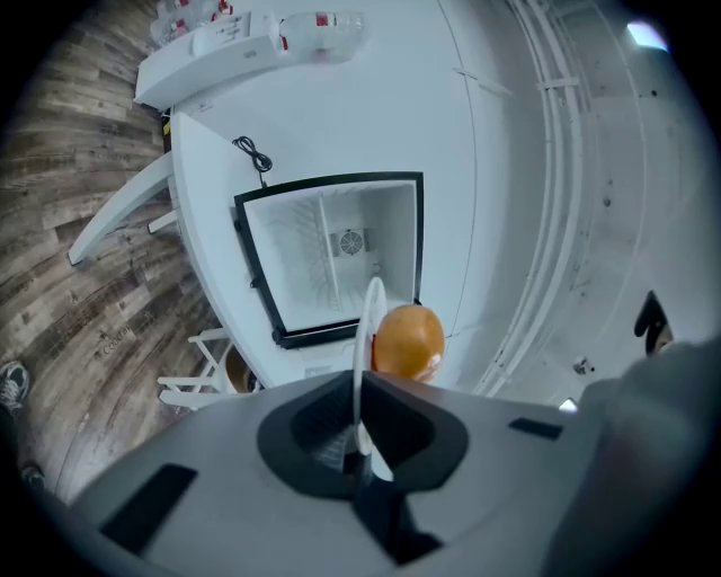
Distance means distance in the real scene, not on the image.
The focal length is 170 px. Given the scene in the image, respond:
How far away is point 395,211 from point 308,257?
1.140 ft

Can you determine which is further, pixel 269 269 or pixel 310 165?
pixel 310 165

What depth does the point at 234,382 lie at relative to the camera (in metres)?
0.574

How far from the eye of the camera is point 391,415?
0.076 metres

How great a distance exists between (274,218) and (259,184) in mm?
163

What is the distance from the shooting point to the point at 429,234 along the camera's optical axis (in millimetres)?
1033

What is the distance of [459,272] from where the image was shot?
126.5 centimetres

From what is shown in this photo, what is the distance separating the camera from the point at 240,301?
0.337 meters

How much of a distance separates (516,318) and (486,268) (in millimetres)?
752

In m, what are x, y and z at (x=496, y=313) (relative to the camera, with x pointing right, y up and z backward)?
(1.595, -0.300, -1.678)

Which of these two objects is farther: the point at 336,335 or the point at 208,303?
the point at 208,303

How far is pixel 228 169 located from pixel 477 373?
321.0 cm

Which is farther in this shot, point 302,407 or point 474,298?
point 474,298

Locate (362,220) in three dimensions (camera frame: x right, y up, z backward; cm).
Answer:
(0.6, 24.6, -58.8)

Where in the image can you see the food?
[408,345]

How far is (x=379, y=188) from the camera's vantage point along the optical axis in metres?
0.451

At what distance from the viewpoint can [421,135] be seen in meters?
0.648

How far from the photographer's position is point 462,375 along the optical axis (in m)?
2.365

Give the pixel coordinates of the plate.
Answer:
(365,338)

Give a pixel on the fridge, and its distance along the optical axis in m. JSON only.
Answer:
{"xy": [337, 254], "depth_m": 0.625}
